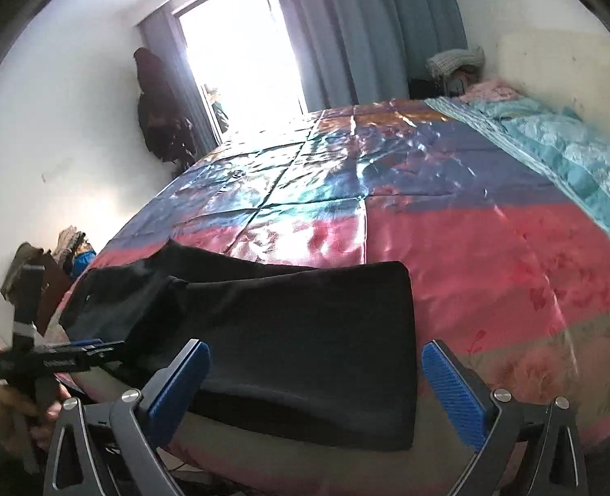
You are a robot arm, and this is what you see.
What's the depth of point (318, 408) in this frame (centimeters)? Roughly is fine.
15
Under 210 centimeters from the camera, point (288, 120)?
yes
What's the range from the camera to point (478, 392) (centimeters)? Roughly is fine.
6
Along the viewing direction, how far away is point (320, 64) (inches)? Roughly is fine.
76
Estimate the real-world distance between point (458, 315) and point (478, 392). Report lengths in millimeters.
162
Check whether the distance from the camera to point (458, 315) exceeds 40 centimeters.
no
